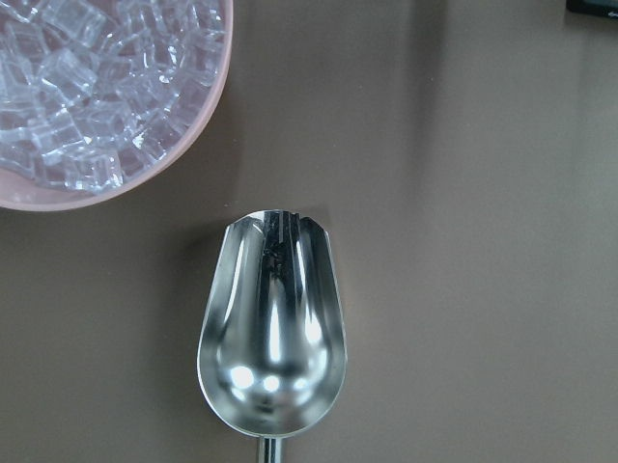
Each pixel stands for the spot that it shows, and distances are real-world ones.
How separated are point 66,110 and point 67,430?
9.40 inches

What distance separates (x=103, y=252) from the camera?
32.7 centimetres

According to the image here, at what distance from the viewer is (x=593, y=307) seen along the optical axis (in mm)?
327

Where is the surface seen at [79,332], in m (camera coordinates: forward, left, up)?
(0.332, 0.171, -0.076)

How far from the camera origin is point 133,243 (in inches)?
12.86

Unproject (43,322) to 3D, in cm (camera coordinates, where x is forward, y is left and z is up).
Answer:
(33.1, 19.8, -6.9)

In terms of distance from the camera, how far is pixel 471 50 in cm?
31.5

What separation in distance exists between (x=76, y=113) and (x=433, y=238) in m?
0.245

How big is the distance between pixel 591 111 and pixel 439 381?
22.4cm

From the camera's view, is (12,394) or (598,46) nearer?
(598,46)

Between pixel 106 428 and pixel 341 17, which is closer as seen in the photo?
pixel 341 17

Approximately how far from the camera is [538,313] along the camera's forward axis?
32.7cm

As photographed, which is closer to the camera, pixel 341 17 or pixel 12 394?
pixel 341 17

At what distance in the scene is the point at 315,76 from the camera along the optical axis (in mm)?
317

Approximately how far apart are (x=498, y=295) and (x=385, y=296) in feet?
0.271

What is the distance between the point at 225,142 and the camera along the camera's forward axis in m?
0.321

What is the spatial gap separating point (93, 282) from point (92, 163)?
0.116 meters

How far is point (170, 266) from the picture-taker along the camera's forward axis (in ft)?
1.075

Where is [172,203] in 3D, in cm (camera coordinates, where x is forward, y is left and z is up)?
(32.4, 10.0, 2.0)

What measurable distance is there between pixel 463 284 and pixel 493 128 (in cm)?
11.4

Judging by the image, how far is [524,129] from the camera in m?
0.318
